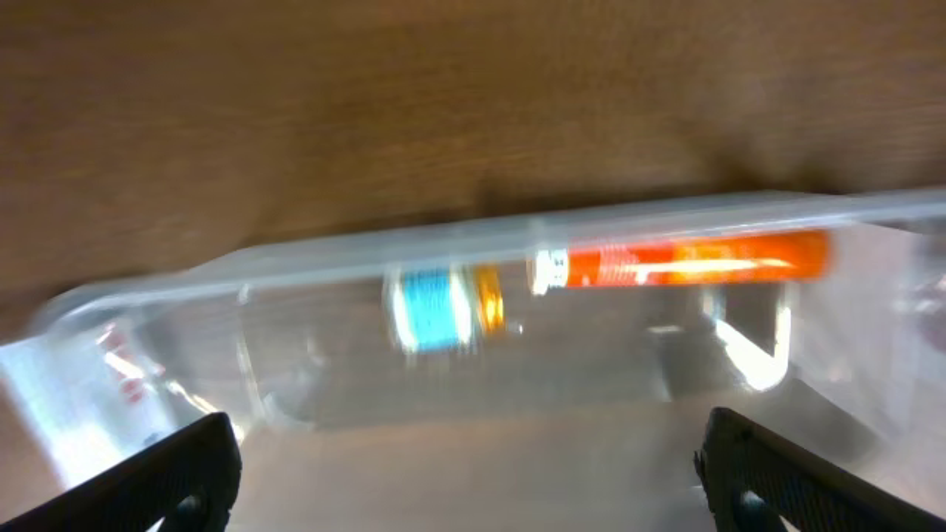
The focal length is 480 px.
the orange tube near (784,256) real width: 21 millimetres
approx. length of the orange tube near (784,256): 142 millimetres
range the orange tube near (784,256) to the container near (529,435): 163 millimetres
estimated depth of the orange tube near (784,256): 222 millimetres
